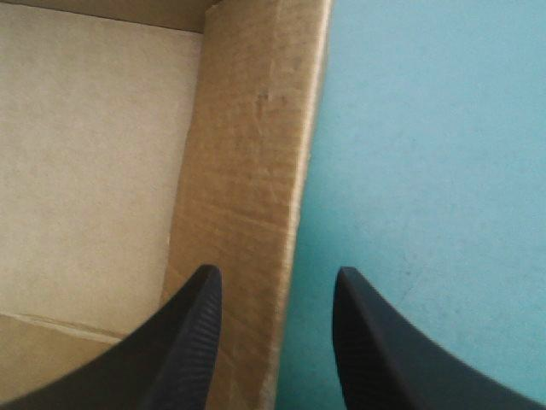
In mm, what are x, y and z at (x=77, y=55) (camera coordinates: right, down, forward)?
(-111, -74, 242)

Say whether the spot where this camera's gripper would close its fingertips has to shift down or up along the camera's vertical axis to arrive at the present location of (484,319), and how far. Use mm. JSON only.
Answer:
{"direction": "down", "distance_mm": 38}

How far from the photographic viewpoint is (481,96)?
22.9 centimetres

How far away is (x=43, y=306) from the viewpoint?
0.234m

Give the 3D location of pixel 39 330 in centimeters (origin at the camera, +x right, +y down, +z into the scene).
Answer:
(-12.2, 7.6, 22.3)

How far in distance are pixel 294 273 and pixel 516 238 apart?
0.119 metres

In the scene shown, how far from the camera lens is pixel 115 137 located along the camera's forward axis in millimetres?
239

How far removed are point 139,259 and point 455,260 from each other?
17.1cm

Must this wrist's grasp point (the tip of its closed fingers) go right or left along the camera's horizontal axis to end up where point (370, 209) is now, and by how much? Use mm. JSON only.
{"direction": "right", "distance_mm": 52}

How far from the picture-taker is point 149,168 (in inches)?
9.35

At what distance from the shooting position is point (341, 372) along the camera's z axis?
4.25 inches

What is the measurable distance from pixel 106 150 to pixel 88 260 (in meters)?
0.062

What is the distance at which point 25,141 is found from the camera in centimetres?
24.0

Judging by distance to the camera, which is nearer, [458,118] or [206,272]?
[206,272]

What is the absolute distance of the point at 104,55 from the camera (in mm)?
242

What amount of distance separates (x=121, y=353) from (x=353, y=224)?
17.1cm

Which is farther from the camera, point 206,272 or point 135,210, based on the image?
point 135,210

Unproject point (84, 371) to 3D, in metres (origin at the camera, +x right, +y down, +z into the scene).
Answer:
(-0.030, 0.030, 0.069)

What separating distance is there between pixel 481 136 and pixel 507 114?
0.018 m

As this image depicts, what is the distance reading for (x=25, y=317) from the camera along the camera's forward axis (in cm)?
23.5

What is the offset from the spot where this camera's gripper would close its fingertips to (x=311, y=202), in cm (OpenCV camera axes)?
(2.1, -2.3, 11.0)

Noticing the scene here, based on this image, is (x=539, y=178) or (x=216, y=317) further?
(x=539, y=178)

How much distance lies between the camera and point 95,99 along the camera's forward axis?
24.1 cm

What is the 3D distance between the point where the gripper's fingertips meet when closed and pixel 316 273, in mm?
112

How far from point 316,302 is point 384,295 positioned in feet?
0.119
